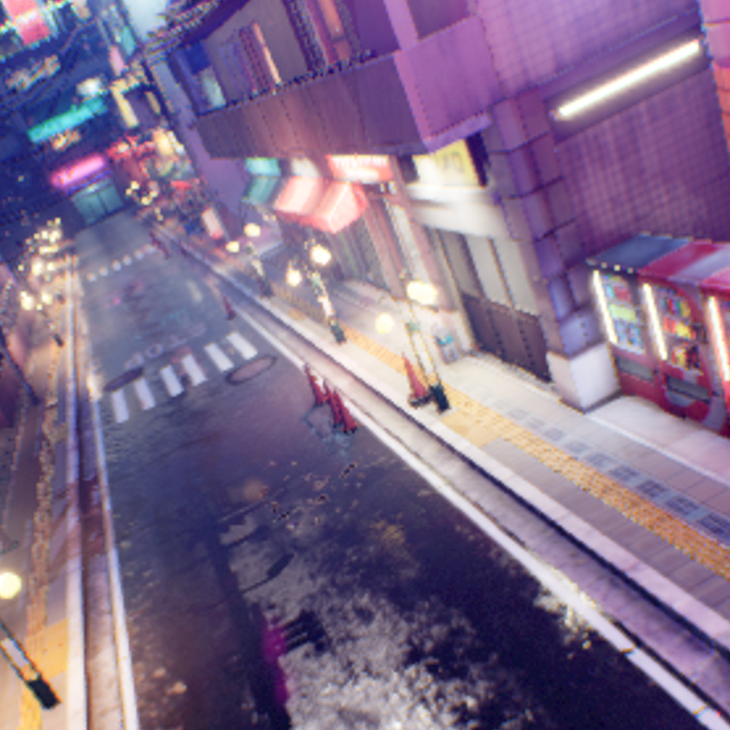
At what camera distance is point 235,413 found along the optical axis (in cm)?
1869

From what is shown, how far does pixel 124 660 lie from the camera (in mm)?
11226

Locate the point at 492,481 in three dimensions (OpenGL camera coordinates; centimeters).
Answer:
(177, -171, -1179)

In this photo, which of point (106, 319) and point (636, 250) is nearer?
point (636, 250)

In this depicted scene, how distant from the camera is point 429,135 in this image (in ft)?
35.6

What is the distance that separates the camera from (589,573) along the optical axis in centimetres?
929

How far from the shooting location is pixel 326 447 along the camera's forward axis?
596 inches

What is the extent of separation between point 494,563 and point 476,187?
5.32 metres

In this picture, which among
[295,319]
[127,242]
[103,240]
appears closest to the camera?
[295,319]

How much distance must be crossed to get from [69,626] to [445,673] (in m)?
6.49

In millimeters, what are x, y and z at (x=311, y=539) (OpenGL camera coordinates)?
(-825, -2676, -12342)

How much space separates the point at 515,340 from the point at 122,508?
8270 millimetres

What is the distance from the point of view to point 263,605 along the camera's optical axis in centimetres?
1119

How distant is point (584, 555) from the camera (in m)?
9.62

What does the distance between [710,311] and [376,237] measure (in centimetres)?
1116

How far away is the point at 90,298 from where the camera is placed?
42610 mm

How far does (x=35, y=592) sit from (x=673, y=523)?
33.9ft

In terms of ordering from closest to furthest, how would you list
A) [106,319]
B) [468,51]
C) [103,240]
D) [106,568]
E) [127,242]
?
[468,51], [106,568], [106,319], [127,242], [103,240]

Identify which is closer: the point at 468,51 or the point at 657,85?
the point at 468,51

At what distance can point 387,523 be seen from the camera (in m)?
11.9

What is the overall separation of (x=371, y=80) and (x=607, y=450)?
18.8 ft

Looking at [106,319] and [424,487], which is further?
[106,319]

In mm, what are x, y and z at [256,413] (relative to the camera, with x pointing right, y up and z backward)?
(-2399, -1157, -18167)
